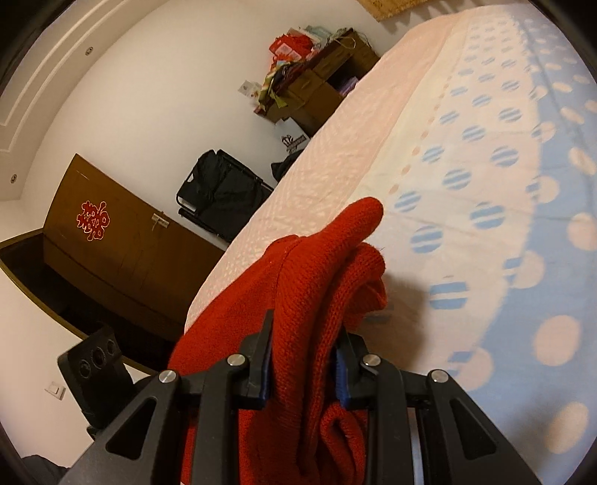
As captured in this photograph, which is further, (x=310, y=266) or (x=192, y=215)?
(x=192, y=215)

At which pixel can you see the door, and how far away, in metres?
[123, 238], 1.400 metres

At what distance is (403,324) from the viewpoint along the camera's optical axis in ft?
0.445

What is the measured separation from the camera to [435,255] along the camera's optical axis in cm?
14.1

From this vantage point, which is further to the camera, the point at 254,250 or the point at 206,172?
the point at 206,172

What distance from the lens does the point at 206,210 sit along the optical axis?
61.27 inches

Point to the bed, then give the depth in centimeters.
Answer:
(466,168), 14.8 centimeters

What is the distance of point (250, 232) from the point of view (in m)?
0.481

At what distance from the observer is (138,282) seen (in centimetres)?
152.5

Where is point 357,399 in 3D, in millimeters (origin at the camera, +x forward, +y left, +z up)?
(62, -19, -46)

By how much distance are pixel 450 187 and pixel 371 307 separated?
128 mm

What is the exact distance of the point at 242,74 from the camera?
1.467 metres

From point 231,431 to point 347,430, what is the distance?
0.059 m

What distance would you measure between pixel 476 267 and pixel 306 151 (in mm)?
487

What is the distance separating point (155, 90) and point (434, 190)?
213.5cm

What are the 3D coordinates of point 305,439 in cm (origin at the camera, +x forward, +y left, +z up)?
(7.4, -0.3, -7.8)

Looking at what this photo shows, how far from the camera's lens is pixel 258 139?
1.707m

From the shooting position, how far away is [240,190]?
5.130ft

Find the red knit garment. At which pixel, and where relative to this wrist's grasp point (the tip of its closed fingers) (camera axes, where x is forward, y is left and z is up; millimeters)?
(299,297), offset (-42, 1, 21)

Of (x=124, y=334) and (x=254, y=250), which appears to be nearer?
(x=254, y=250)
